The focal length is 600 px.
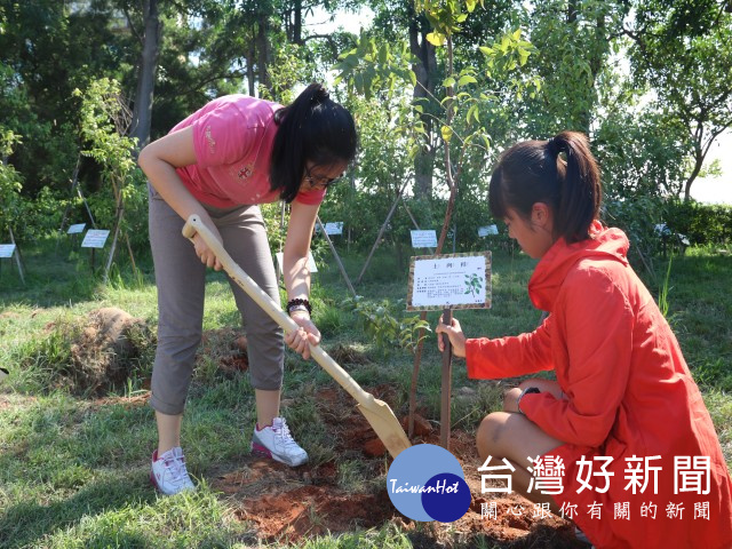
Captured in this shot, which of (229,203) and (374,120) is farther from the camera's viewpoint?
(374,120)

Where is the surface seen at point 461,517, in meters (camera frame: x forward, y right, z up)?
(1.98, 0.31, -0.80)

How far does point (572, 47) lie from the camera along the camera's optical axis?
3434mm

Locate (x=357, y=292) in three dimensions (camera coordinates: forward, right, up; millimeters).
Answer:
(6797, -96, -199)

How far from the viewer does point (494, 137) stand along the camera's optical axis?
7461mm

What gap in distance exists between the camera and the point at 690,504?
1488 millimetres

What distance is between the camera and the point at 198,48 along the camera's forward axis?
1592 cm

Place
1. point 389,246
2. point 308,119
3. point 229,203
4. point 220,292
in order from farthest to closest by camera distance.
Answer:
point 389,246 > point 220,292 > point 229,203 > point 308,119

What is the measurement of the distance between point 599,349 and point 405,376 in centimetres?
183

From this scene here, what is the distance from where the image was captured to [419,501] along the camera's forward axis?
1.82m

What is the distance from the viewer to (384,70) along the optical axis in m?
2.05

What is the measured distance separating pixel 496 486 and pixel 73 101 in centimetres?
1424

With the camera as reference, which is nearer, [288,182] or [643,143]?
[288,182]

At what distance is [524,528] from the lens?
2006 millimetres

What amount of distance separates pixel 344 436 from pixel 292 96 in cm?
378

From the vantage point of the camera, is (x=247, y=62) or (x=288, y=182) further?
(x=247, y=62)

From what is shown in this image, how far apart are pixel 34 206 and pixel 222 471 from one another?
6.85 m

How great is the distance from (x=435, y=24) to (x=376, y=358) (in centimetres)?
215

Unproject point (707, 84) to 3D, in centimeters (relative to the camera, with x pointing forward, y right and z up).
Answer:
(1378, 778, 434)

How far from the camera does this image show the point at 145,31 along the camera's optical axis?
12.9m

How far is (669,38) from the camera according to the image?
973 centimetres

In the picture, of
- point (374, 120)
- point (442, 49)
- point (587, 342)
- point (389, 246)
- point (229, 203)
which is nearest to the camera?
point (587, 342)

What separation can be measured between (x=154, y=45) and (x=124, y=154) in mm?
7401
